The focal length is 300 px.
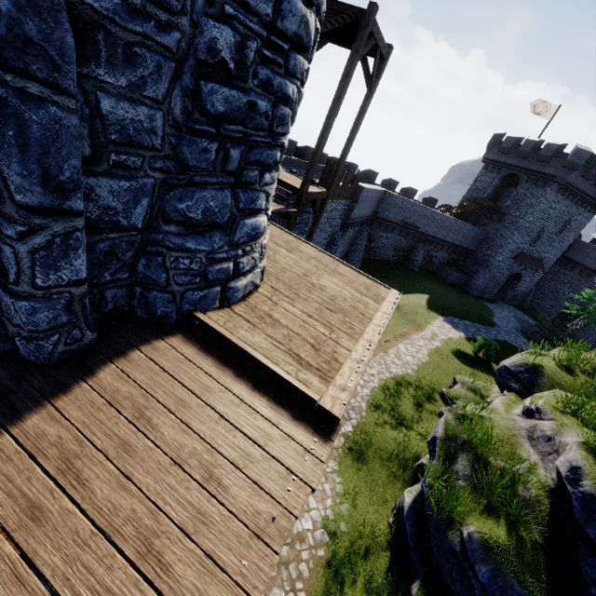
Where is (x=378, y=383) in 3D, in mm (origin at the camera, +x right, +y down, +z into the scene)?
(3713, 3927, 13734)

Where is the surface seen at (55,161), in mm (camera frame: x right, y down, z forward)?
(-1700, -956, 2088)

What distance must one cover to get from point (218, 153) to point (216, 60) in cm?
85

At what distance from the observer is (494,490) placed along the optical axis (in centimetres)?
645

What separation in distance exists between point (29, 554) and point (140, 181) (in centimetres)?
293

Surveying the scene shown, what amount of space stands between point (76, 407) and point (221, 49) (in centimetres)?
350

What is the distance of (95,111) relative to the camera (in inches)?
91.1

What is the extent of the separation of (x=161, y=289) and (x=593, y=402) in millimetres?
12089

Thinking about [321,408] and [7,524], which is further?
[321,408]

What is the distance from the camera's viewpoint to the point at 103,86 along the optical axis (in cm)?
228

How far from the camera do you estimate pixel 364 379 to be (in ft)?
44.6

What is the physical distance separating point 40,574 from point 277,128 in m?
4.66

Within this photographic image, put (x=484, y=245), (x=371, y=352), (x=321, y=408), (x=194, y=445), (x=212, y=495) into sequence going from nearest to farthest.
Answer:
(x=212, y=495), (x=194, y=445), (x=321, y=408), (x=371, y=352), (x=484, y=245)

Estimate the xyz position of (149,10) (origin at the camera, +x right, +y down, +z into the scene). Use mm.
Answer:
(-1131, -2188, 2270)

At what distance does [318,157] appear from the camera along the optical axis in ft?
37.5

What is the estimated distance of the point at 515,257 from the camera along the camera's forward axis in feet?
115

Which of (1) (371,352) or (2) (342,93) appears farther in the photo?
(2) (342,93)

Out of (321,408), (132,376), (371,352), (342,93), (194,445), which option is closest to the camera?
(194,445)

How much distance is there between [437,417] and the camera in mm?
13188

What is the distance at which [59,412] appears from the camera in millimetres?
2510

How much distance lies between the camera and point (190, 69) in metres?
2.79

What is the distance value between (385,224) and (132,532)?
33.2 m

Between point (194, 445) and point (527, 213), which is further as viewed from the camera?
point (527, 213)
